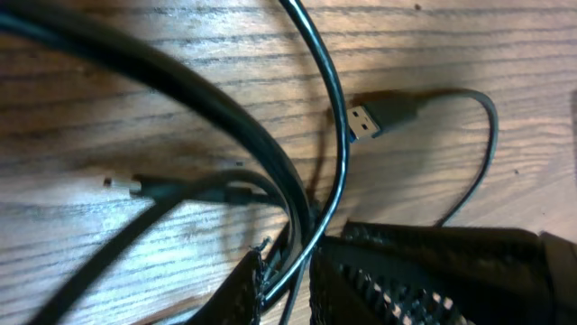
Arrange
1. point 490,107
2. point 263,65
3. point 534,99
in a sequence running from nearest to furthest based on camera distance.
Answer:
point 263,65
point 490,107
point 534,99

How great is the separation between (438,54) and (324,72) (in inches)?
2.52

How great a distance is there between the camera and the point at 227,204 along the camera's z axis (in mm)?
111

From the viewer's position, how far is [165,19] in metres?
0.075

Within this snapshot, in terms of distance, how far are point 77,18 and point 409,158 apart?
14.7cm

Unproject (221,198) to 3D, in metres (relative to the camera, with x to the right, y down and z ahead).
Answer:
(-0.025, 0.013, 0.108)

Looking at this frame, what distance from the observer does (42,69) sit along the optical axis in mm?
68

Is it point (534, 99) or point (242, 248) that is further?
point (534, 99)

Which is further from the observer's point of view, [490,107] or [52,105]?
[490,107]

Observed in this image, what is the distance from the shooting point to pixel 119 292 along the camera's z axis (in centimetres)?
10.6

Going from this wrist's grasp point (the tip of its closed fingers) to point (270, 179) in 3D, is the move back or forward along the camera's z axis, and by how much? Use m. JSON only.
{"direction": "forward", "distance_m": 0.018}

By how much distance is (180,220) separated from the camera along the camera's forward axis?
10.5 cm

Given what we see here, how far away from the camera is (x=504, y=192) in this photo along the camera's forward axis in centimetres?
24.8

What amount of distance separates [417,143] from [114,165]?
13.8 centimetres

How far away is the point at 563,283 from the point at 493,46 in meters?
0.115

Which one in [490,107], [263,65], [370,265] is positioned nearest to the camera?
[263,65]

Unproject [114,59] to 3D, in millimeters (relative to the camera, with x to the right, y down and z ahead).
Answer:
(-44, -26, 72)

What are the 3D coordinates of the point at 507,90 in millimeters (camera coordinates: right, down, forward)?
(131, -43, 174)

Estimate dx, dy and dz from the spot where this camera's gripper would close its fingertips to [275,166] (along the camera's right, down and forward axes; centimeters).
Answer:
(-0.4, -3.2, 1.0)

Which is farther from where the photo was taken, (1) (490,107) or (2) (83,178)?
(1) (490,107)

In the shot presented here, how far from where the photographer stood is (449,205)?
206 millimetres

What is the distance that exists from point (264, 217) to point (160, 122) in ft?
0.191

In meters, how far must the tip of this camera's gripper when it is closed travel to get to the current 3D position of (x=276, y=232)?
0.036

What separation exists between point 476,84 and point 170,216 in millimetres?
163

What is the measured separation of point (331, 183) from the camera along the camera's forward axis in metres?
0.134

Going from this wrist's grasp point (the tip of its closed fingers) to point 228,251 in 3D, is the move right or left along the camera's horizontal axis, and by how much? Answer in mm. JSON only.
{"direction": "left", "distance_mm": 25}

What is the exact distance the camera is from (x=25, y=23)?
0.204 feet
